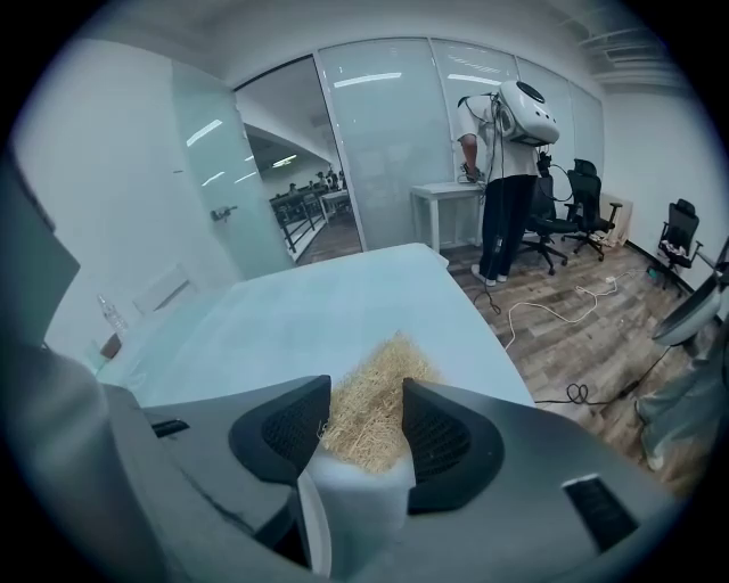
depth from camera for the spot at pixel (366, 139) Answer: 47.6 in
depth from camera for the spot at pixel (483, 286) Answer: 48.8 in
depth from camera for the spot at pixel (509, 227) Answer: 36.0 in
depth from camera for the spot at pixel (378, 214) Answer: 63.5 in
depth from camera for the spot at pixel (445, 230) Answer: 66.6 in
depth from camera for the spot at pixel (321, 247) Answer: 104.4 in
